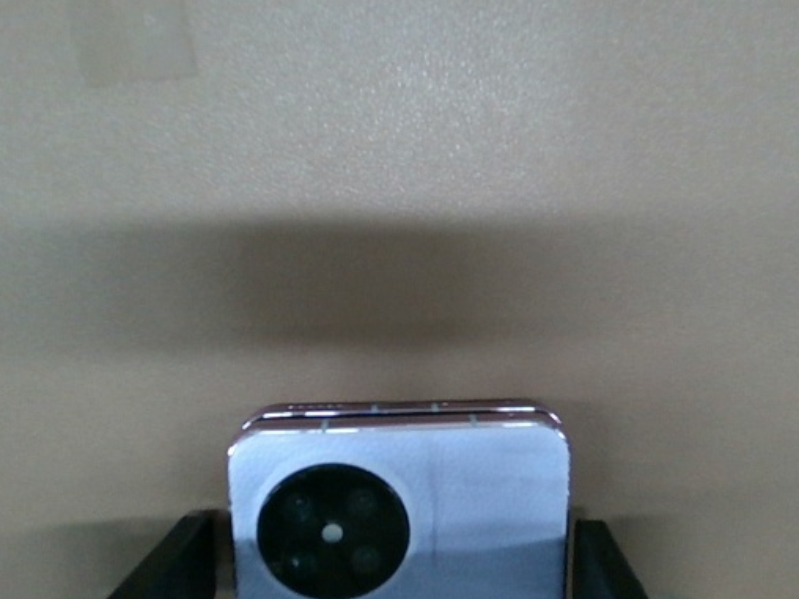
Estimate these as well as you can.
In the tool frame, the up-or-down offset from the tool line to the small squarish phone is 16 millimeters up.
